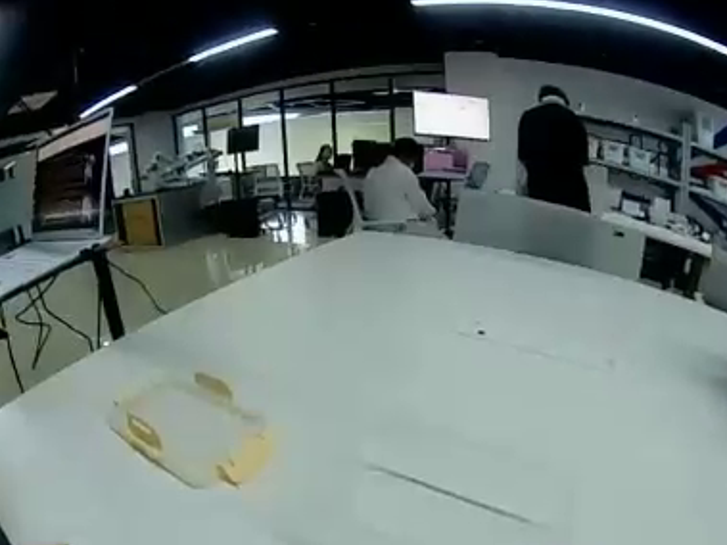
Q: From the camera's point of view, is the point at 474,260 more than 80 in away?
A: no
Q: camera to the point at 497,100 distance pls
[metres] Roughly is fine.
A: approximately 4.63 m
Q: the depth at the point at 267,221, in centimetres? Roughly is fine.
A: approximately 540 cm
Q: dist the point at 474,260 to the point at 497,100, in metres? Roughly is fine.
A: approximately 4.47 m
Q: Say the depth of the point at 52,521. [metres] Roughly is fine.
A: approximately 0.22 m
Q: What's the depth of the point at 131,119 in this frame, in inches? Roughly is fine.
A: approximately 208 in
